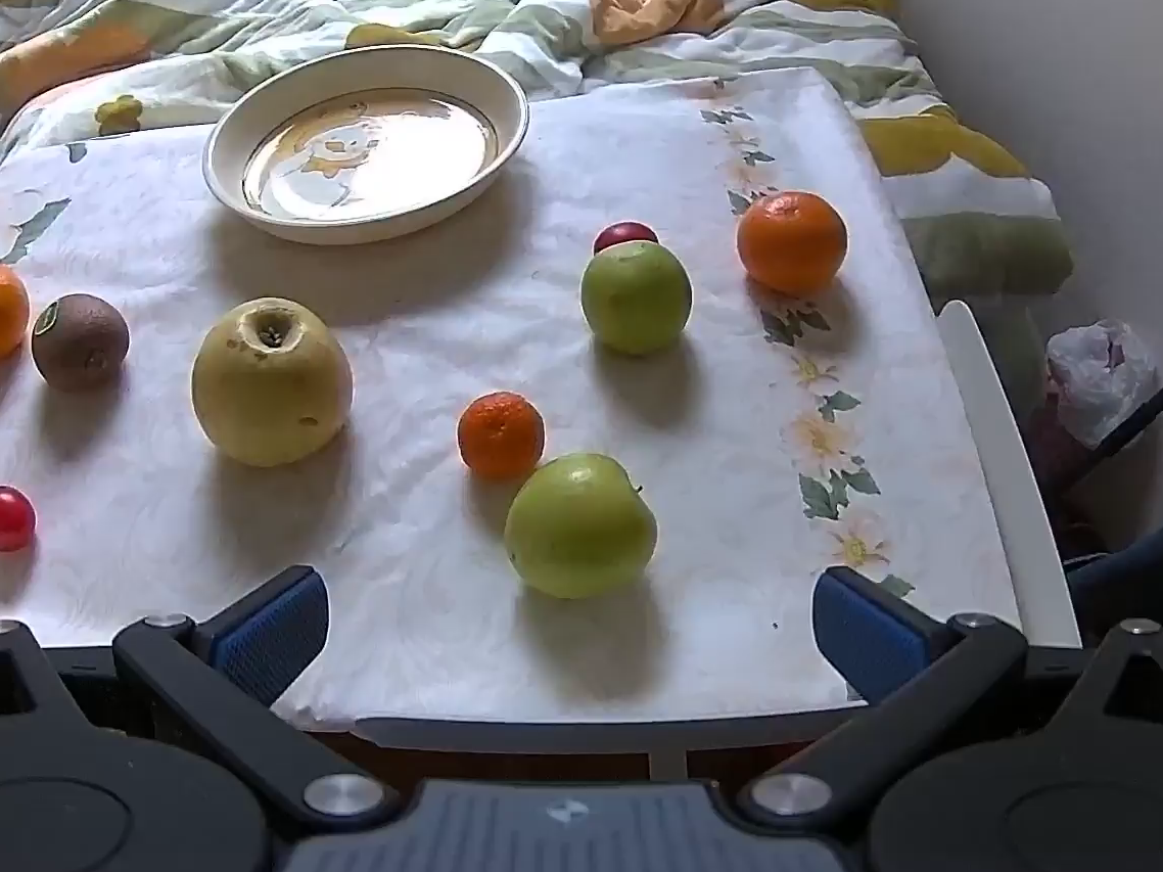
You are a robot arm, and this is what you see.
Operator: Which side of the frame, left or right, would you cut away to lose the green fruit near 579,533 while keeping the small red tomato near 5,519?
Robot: Right
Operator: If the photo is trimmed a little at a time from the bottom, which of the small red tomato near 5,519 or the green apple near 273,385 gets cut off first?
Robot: The small red tomato
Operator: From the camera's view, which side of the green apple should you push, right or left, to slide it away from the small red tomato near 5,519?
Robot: Left
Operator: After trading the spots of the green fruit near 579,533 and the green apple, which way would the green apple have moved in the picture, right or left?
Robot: Right
